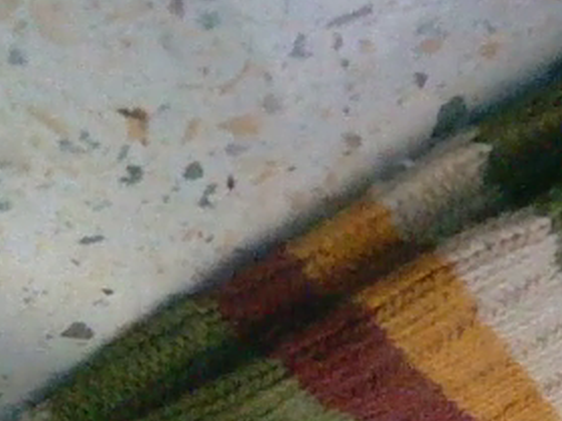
Q: Tell me the distance between the camera and the spot at x=434, y=385.
(A) 8.5 cm
(B) 5.3 cm
(C) 3.2 cm
(D) 13.8 cm
A: A
Q: Tell me the distance between the camera and the spot at x=371, y=75.
(A) 13.0 cm
(B) 6.7 cm
(C) 3.4 cm
A: B
Q: Tell me the distance between the camera and the spot at x=176, y=397.
(A) 1.7 cm
(B) 7.9 cm
(C) 3.6 cm
(D) 17.0 cm
A: B
Q: Tell me the distance between the camera and the spot at x=252, y=355.
(A) 16.8 cm
(B) 11.5 cm
(C) 7.9 cm
(D) 24.5 cm
A: C
Q: Tell me the distance between the camera and the spot at x=41, y=202.
(A) 44.7 cm
(B) 12.0 cm
(C) 23.2 cm
(D) 6.2 cm
A: D
Q: Tell me the distance between the camera and the spot at x=458, y=160.
(A) 3.4 cm
(B) 5.0 cm
(C) 7.4 cm
A: C
Q: What's the range from the camera to the spot at x=337, y=129?
(A) 6.9 cm
(B) 2.7 cm
(C) 4.4 cm
(D) 11.1 cm
A: A
